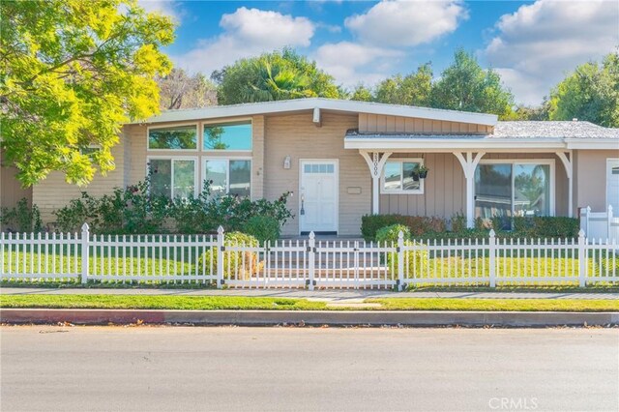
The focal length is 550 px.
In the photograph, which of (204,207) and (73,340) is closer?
(73,340)

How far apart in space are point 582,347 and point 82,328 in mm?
7217

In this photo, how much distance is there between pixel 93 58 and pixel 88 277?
5.25 m

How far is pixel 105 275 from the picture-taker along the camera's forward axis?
35.8ft

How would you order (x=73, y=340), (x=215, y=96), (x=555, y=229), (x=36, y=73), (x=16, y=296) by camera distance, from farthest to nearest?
(x=215, y=96) → (x=555, y=229) → (x=36, y=73) → (x=16, y=296) → (x=73, y=340)

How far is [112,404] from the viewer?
5078 millimetres

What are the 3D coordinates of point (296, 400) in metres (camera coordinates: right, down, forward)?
(-0.12, 1.84, 5.18)

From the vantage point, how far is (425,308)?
9.06 meters

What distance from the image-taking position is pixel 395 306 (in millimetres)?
9164

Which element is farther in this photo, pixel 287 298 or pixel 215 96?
pixel 215 96

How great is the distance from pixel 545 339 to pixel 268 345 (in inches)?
154

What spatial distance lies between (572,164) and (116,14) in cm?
1305

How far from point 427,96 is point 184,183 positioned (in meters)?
25.9

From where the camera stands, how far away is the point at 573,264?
1062 cm

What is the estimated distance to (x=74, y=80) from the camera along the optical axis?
43.0ft

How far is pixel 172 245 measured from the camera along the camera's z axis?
10.8m

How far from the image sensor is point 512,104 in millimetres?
39969

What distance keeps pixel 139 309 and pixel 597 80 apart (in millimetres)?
34158

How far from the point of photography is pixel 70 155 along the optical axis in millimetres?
12484

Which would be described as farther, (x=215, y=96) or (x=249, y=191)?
(x=215, y=96)

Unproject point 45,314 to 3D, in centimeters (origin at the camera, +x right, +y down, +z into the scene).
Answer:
(-423, 174, 880)

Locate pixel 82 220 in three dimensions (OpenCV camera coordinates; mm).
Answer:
(-6924, 458, 16766)

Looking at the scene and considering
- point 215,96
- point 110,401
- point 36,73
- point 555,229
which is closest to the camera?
point 110,401
